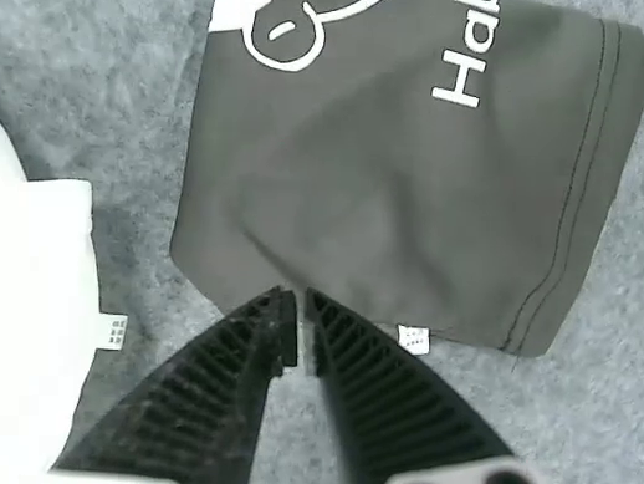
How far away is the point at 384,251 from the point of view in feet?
0.773

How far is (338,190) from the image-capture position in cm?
22.5

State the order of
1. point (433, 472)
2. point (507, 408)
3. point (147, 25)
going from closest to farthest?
point (433, 472) → point (147, 25) → point (507, 408)

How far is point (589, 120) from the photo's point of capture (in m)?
0.234

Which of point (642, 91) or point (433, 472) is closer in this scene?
point (433, 472)

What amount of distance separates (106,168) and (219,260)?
57 mm

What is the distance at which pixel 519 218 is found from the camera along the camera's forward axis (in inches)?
9.53

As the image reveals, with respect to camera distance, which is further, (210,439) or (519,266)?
(519,266)

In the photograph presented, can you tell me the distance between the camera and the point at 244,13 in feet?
0.664

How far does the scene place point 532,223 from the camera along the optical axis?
0.245 m

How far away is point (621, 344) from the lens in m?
0.287

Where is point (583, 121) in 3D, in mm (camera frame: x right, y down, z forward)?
(108, -50, 233)

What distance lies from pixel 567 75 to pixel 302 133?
11.1cm

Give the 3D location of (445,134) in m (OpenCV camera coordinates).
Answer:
(0.049, -0.042, 0.221)

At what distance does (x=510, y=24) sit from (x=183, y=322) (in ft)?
0.592

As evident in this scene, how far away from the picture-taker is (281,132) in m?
0.213

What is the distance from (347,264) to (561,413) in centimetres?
15.1

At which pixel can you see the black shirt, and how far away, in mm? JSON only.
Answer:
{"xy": [398, 148], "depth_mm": 223}
